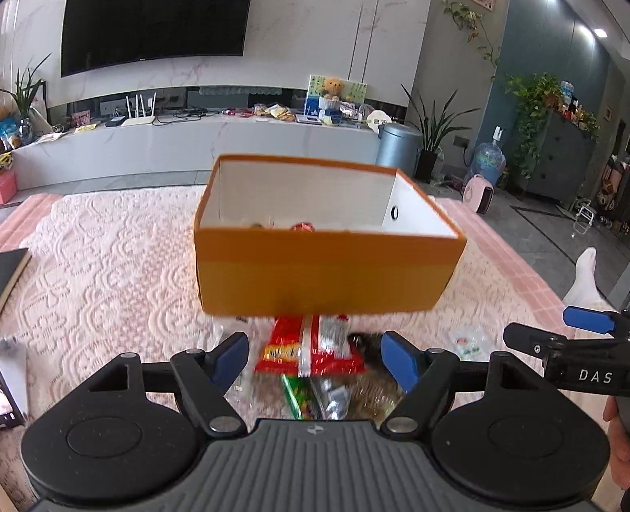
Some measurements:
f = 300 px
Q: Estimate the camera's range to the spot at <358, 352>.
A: Roughly 269 millimeters.
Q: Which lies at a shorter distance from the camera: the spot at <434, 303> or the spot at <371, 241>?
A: Closer: the spot at <371, 241>
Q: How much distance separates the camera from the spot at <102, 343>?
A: Around 257 millimeters.
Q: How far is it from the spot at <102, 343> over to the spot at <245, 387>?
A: That's roughly 171 millimeters.
